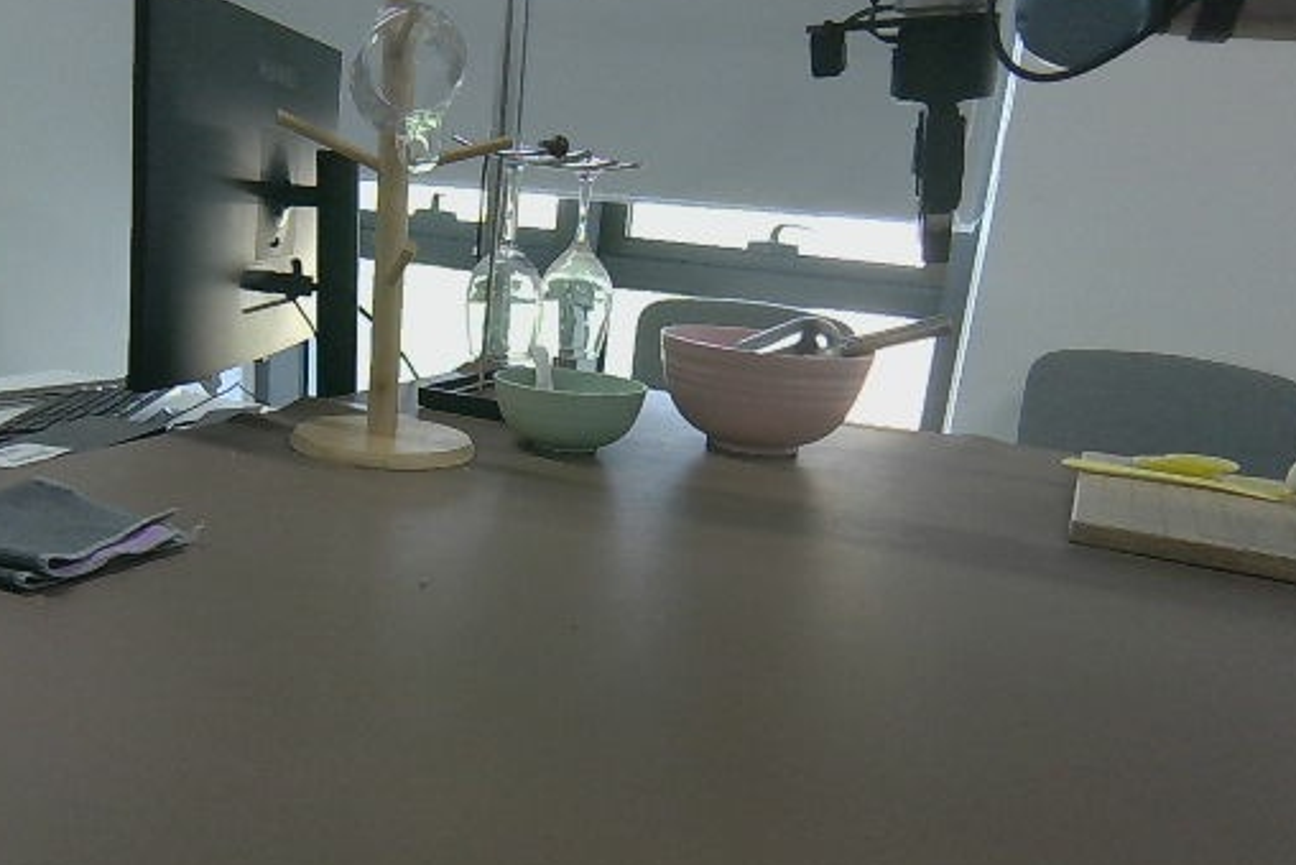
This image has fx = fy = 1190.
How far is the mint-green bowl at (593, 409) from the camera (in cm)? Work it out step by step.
Physical size ≈ 11.7 cm
Edges: (501, 410), (639, 410)
Size in pixels = 639 − 501 = 138 px
Distance = focal length × physical size ÷ size in pixels = 1190 × 11.7 ÷ 138 = 100.9 cm
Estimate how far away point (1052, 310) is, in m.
2.182
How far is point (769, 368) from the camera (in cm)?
100.3
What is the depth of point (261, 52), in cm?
110.3
